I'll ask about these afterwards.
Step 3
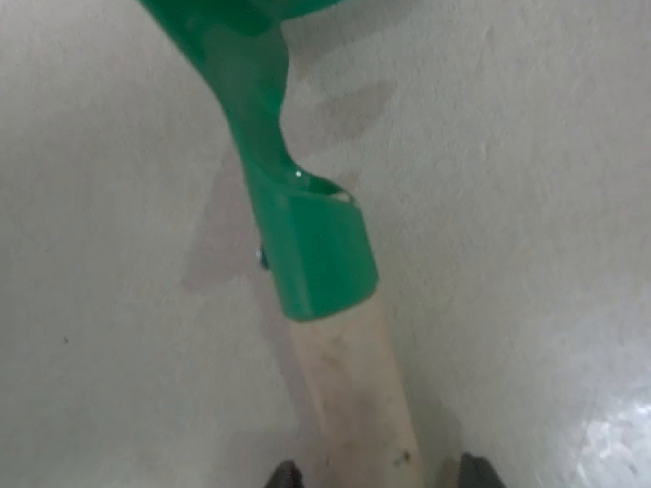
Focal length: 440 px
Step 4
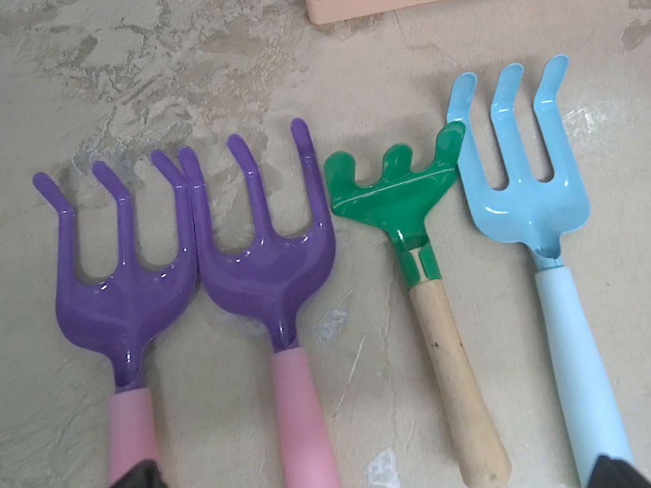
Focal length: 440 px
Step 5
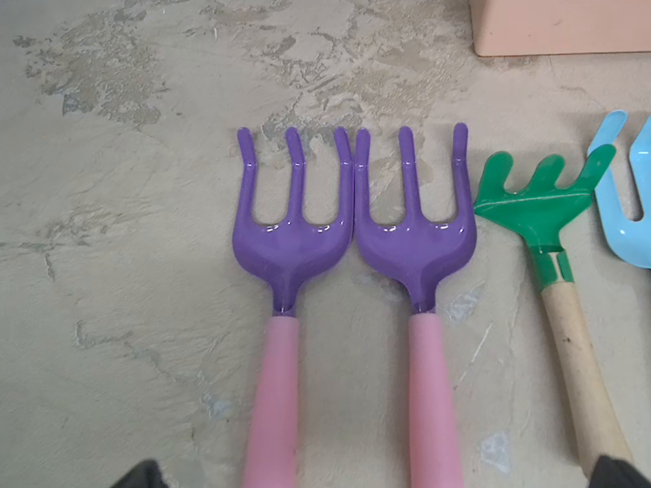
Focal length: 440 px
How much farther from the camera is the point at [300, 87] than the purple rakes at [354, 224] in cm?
4.8 cm
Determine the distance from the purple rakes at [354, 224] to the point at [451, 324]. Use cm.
8.0 cm
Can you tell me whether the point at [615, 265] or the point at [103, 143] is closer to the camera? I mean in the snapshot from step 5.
the point at [615, 265]
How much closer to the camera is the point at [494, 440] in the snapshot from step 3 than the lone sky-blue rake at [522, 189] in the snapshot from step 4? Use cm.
13.1 cm
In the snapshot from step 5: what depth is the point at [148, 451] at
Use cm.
24.1 cm
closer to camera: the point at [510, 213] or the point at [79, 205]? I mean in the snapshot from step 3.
the point at [510, 213]
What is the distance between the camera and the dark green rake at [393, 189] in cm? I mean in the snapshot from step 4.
23.2 cm
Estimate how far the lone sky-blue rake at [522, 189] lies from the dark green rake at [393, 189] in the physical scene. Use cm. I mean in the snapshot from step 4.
7.0 cm
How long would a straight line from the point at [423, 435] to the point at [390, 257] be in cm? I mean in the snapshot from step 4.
8.5 cm
